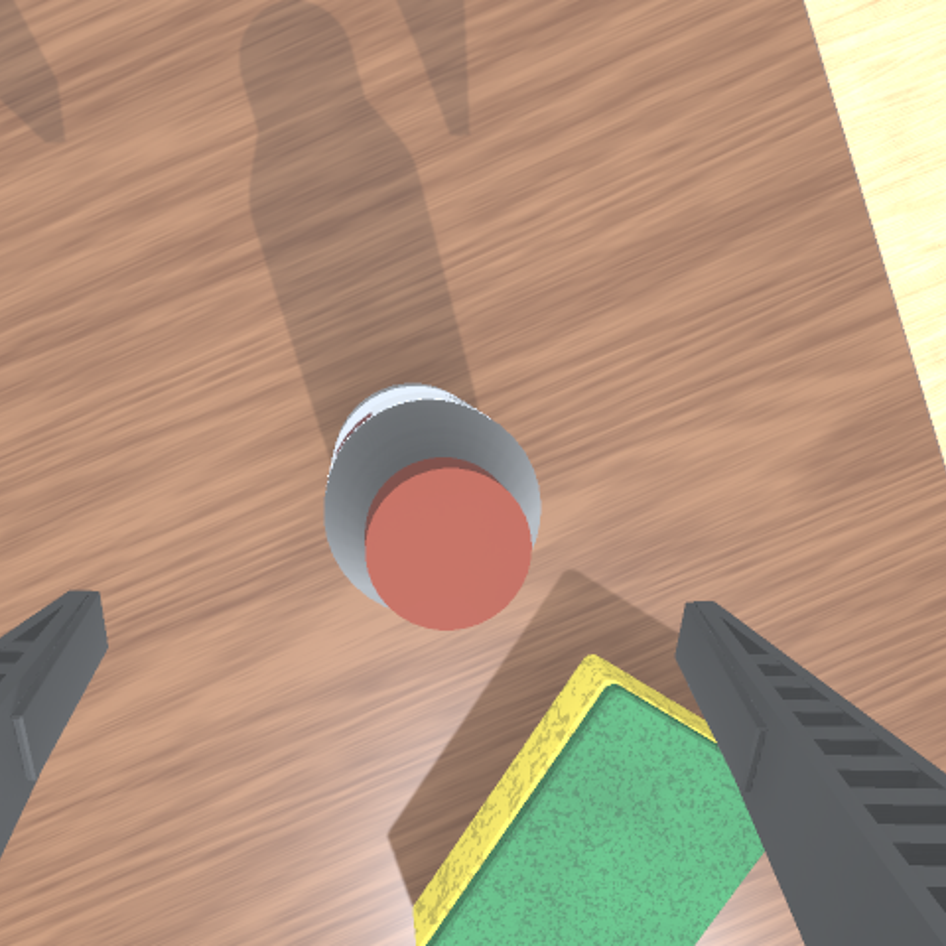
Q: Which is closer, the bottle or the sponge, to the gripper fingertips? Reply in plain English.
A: The bottle.
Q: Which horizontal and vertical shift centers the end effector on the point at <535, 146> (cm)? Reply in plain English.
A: Needs 4.0 cm right and 7.4 cm up to point at the point at <535, 146>.
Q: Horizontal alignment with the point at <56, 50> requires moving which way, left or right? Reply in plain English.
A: Left.
